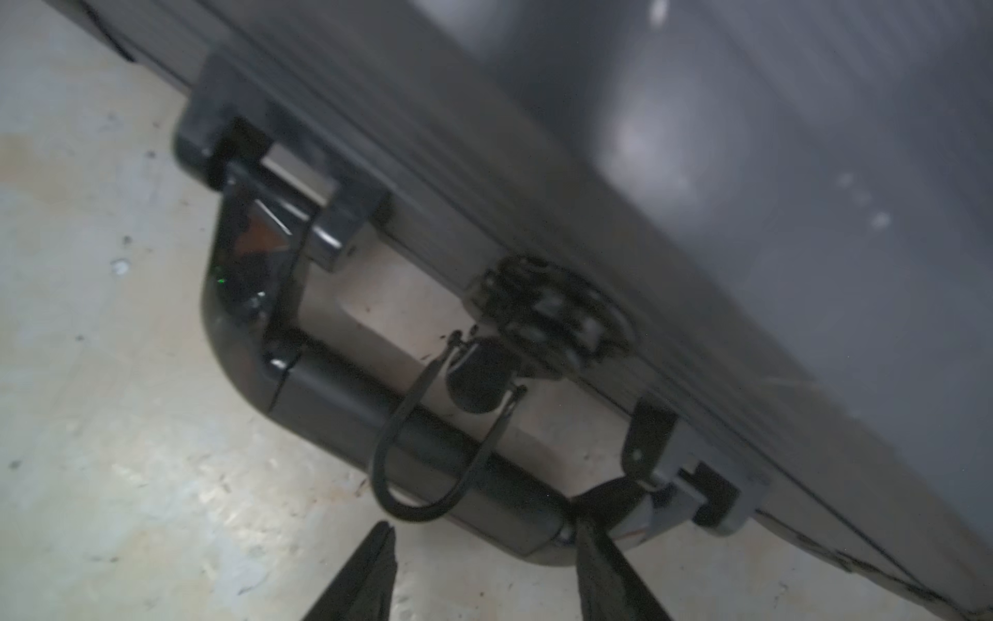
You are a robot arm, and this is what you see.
[request] I need the approach-axis distance from the fingertips to the black carry handle at (344, 398). [cm] Leave out the unit.
[reply] 0.9
[request] Give the vertical distance between the gripper's pointing direction and the black carry handle at (344, 398) in the hand-mounted camera view. [cm] Leave out the unit. Use signs: + is down.
[reply] -3.2
[request] For the next grasp on the black carry handle at (344, 398), shift left or shift right?
[reply] left
